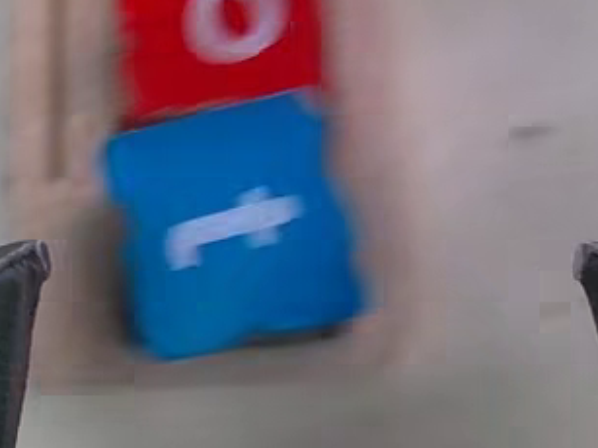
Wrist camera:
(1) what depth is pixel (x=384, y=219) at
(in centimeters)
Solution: Around 12.0 centimeters.
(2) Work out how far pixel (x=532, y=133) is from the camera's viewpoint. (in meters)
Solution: About 0.122 meters.
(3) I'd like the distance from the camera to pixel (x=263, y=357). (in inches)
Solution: Estimated at 4.6 inches.
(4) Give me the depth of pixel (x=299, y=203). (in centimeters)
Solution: About 11.0 centimeters from the camera.
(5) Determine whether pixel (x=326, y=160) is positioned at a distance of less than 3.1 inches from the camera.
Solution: no
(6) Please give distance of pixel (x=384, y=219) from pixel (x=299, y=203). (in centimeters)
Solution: Somewhere around 1.7 centimeters.
